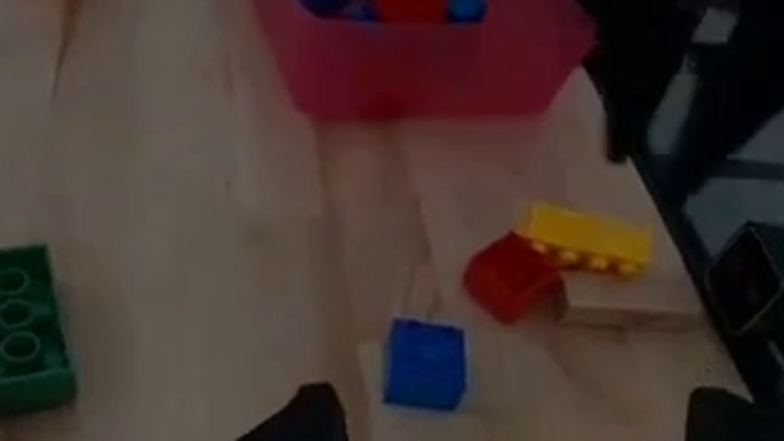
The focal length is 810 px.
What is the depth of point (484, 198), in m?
0.449
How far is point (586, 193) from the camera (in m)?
0.475
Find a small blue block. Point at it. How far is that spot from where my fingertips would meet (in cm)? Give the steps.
Where the fingertips would meet: pixel (528, 432), depth ≈ 11.0 cm
Small blue block: pixel (424, 362), depth ≈ 33.6 cm
Ahead = object depth - fingertip depth = 33.6 - 11.0 = 22.6 cm
Right of the fingertips ≈ -2.2 cm
Down from the fingertips ≈ 1.1 cm
Straight-line distance = sqrt(ahead^2 + right^2 + down^2) = sqrt(22.6^2 + (-2.2)^2 + 1.1^2) = 22.7 cm
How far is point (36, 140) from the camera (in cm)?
39.0
